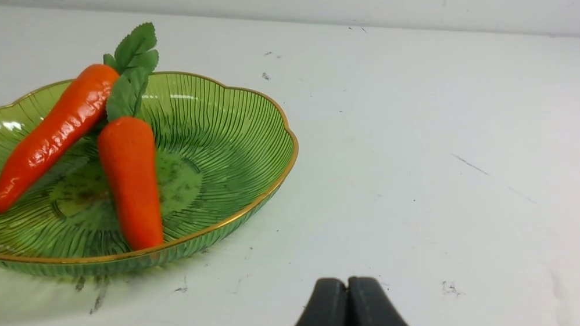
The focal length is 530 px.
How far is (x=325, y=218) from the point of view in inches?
14.96

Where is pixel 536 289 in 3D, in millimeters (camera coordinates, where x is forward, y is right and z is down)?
(320, 155, 80)

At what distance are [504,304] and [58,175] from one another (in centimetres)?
33.4

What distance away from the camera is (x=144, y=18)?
0.75m

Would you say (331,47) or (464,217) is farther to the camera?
(331,47)

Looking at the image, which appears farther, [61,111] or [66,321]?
[61,111]

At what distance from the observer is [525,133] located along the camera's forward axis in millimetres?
486

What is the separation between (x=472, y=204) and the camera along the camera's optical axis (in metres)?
0.39

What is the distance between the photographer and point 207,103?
0.47 m

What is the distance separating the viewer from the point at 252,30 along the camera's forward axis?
0.72 metres

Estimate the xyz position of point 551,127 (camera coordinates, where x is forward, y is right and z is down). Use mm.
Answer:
(495, 252, -34)

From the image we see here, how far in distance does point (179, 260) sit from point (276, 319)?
81 millimetres

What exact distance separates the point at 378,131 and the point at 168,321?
268mm

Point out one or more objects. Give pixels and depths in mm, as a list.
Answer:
- carrots (53,133): 392 mm
- green plate (225,130): 455 mm

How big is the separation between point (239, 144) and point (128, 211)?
0.13 metres

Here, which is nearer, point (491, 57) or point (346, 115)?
point (346, 115)

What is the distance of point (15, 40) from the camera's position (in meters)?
0.67

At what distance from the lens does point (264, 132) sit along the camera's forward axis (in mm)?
429
